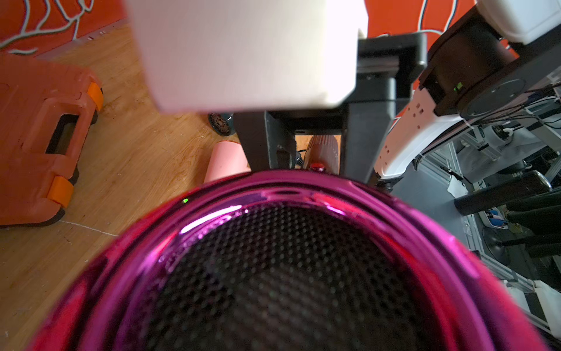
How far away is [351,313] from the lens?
0.06 metres

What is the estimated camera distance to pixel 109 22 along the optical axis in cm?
51.0

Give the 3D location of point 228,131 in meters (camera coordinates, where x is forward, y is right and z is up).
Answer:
(0.461, -0.131, 0.085)

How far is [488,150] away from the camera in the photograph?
107.8cm

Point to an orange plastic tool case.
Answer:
(40, 137)

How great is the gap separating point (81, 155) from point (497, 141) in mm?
1695

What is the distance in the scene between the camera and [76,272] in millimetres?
282

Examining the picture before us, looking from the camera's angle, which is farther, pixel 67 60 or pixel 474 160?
pixel 474 160

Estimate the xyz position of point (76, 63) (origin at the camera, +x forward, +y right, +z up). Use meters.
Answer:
(0.423, -0.449, 0.214)

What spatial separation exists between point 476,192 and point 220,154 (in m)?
0.87

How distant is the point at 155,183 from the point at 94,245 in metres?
0.12

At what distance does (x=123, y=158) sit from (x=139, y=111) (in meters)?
0.11

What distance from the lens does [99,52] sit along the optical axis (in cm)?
45.8

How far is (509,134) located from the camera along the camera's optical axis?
3.501 ft

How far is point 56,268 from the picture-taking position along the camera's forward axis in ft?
0.91

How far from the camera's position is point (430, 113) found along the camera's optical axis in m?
0.31

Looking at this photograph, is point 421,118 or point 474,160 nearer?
point 421,118

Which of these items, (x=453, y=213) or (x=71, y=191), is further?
(x=453, y=213)
